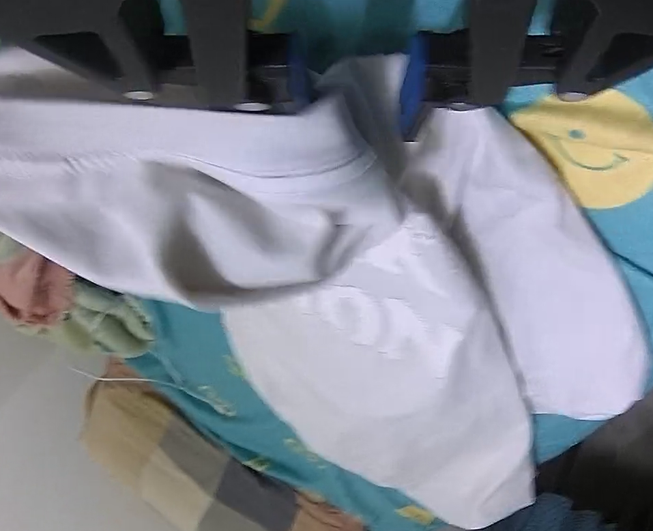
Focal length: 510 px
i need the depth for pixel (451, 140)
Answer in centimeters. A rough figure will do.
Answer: 21 cm
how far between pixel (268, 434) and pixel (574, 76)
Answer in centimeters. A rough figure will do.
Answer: 77 cm
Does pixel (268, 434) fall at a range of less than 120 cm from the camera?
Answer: yes
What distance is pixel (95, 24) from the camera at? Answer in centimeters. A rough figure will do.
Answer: 7 cm
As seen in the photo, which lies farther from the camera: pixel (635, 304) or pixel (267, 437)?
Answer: pixel (267, 437)
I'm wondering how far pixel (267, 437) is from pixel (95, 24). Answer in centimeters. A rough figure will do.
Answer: 79 cm
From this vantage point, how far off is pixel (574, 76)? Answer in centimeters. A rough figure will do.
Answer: 8 cm
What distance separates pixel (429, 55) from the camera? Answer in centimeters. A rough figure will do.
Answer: 9 cm
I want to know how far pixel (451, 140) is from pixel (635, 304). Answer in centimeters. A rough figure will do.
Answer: 14 cm
